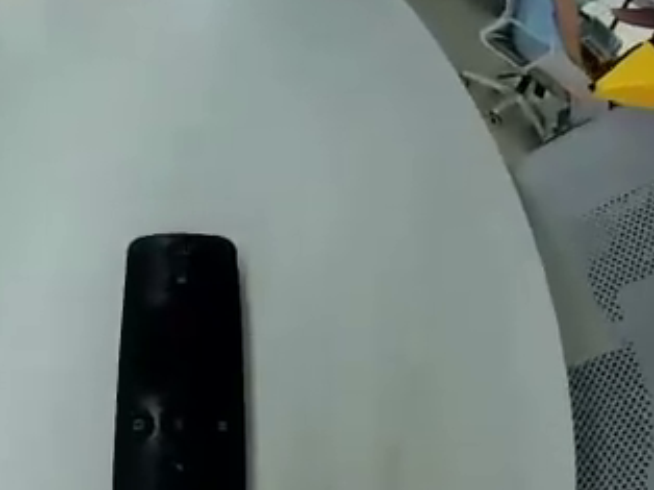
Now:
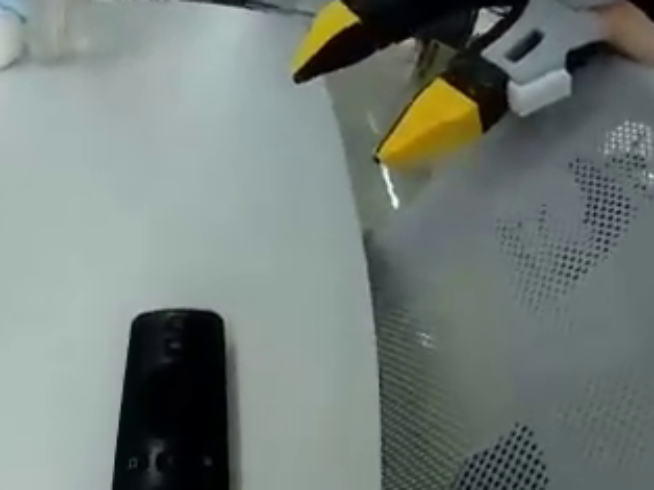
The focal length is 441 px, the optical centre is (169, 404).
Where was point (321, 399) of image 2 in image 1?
[528, 346]
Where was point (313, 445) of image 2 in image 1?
[531, 392]
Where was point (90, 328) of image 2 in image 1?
[333, 272]
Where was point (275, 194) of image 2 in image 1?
[426, 117]
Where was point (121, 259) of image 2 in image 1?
[327, 187]
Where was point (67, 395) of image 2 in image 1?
[339, 354]
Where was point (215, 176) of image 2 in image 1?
[364, 90]
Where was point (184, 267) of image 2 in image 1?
[390, 200]
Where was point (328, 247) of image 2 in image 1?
[489, 182]
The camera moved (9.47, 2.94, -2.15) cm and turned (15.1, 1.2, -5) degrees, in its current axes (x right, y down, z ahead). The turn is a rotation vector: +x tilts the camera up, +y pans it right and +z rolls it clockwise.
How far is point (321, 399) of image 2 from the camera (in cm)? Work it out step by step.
Same point in image 1: (528, 346)
Lens distortion: too large to triangulate
Depth by eye ≈ 17.0 cm
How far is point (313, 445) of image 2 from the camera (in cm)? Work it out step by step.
Same point in image 1: (531, 392)
Lens distortion: too large to triangulate
Depth by eye ≈ 15.9 cm
